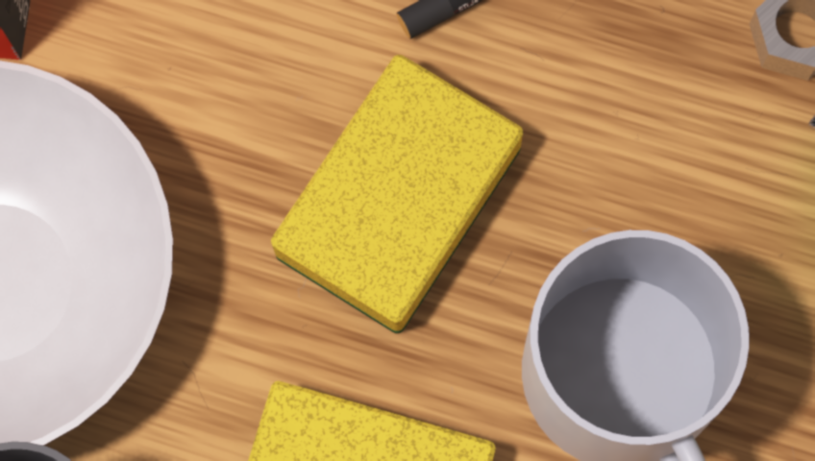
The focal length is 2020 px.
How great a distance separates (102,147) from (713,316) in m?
0.28

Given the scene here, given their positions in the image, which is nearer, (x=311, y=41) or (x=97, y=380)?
(x=97, y=380)

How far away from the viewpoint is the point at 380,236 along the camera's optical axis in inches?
35.36

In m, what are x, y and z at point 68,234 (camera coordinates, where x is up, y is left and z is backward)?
(-0.002, 0.155, -0.927)

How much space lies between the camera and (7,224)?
3.049 ft

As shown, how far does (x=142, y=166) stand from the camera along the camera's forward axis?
88.3cm

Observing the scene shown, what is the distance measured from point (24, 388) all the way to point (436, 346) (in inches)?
7.33

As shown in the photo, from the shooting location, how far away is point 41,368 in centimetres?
91.1

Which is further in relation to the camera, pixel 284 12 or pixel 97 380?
pixel 284 12

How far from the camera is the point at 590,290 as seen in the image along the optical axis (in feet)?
3.01

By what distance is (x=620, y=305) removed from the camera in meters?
0.92

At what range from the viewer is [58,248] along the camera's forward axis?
926 millimetres

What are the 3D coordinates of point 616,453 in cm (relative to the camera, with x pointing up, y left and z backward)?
(-9.4, -8.8, -85.4)

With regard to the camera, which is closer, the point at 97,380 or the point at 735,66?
the point at 97,380

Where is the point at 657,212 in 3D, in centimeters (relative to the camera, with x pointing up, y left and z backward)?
(0.8, -11.5, -93.1)

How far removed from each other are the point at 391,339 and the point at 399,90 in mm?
113

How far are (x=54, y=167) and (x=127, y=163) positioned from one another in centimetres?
4.7

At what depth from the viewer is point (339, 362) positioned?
36.08 inches

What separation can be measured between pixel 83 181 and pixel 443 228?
167 millimetres

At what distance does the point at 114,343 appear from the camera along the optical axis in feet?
2.94

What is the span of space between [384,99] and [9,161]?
17.6 centimetres
